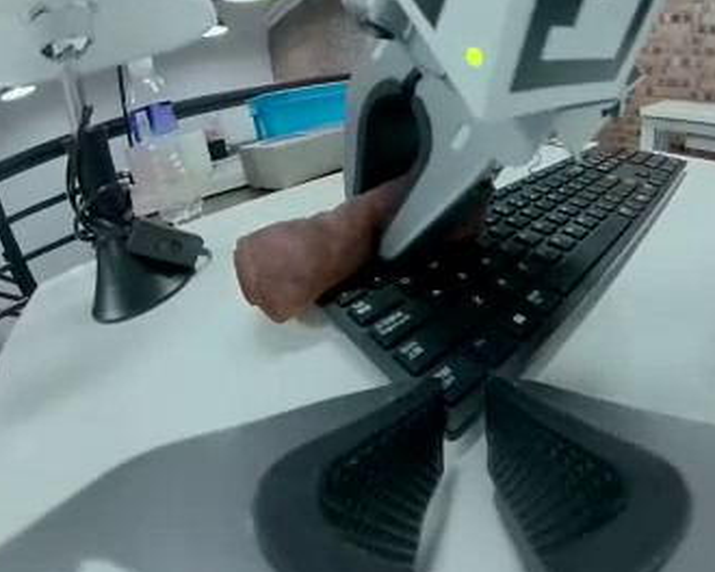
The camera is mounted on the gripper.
How far is point <191, 421> away from point <183, 302>? Report lengths in centimetres.
Answer:
~11.9 centimeters
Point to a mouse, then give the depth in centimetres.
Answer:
No mouse in view, so I can't say.
Report the depth value at point <388, 24>. Report lengths in centimetres.
Answer:
~9.0 centimeters
Where in the image can you see the cloth?
Answer:
<300, 258>
